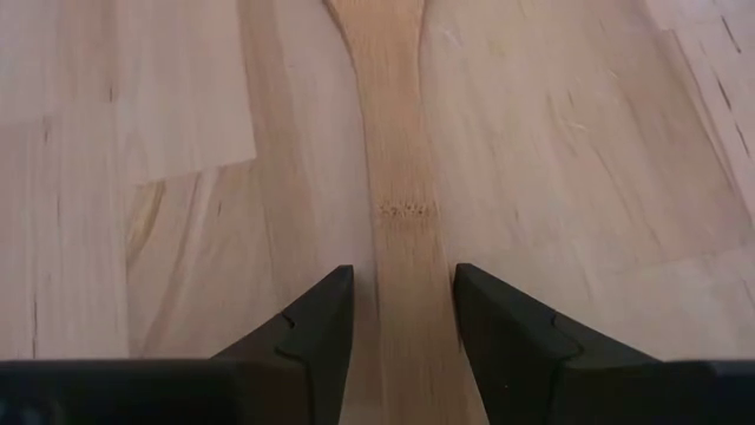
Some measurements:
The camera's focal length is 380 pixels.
The handle at <401, 213>: lateral and vertical shift needed to align the TCP? Use a full sentence. To center the handle at <401, 213> on the tool axis, the gripper moves 3 mm to the left and 17 mm up.
How much more must the gripper move forward for its fingers to be level with the handle at <401, 213>? Use a full sentence. To be level with the handle at <401, 213>, the gripper must still advance 8 mm.
